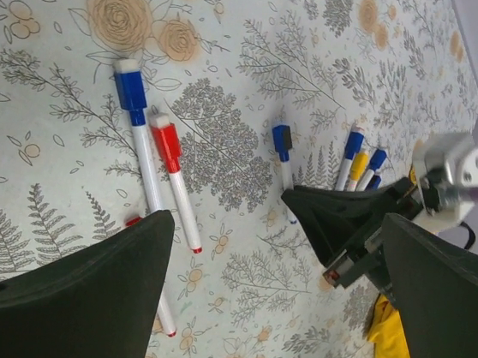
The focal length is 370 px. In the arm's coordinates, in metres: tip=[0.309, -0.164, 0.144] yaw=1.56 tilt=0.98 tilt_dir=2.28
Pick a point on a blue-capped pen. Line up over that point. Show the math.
Blue-capped pen: at (129, 89)
Spot straight below the gripper: (120, 162)
Gap right in the picture ≈ 0.007 m
Gap up in the picture ≈ 0.046 m
Picture right, in the arm's axes = (cos(yaw), sin(yaw)) = (cos(1.56), sin(1.56)) = (0.011, 1.000)
Picture up, in the arm's axes = (-sin(yaw), cos(yaw)) = (-1.000, 0.011)
Move = gap right × picture right + gap up × picture up = 0.007 × (0.011, 1.000) + 0.046 × (-1.000, 0.011) = (-0.046, 0.008) m
Goal = tip + move = (0.309, -0.164) + (-0.046, 0.008) = (0.263, -0.156) m
Length of the move = √((-0.046)² + 0.008²) = 0.047 m
Lined up before moving (within 0.02 m)? 0.047 ≥ 0.02, so no
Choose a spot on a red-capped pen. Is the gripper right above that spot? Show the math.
Red-capped pen: at (165, 140)
Spot straight below the gripper: (120, 162)
Gap right in the picture ≈ 0.026 m
Gap up in the picture ≈ 0.011 m
Picture right, in the arm's axes = (cos(yaw), sin(yaw)) = (cos(1.56), sin(1.56)) = (0.011, 1.000)
Picture up, in the arm's axes = (-sin(yaw), cos(yaw)) = (-1.000, 0.011)
Move = gap right × picture right + gap up × picture up = 0.026 × (0.011, 1.000) + 0.011 × (-1.000, 0.011) = (-0.011, 0.026) m
Goal = tip + move = (0.309, -0.164) + (-0.011, 0.026) = (0.298, -0.138) m
Length of the move = √((-0.011)² + 0.026²) = 0.028 m
Lined up (within 0.02 m)? 0.028 ≥ 0.02, so no
